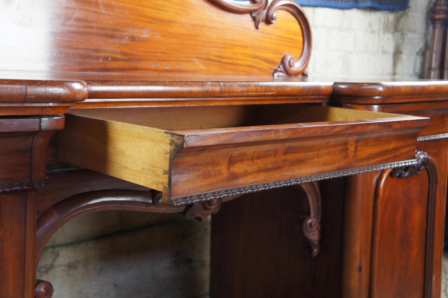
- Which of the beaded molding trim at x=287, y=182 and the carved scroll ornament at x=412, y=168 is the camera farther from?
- the carved scroll ornament
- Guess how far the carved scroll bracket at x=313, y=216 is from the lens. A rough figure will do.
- around 195 centimetres
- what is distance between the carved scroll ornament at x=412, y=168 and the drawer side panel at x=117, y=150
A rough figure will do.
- around 109 centimetres
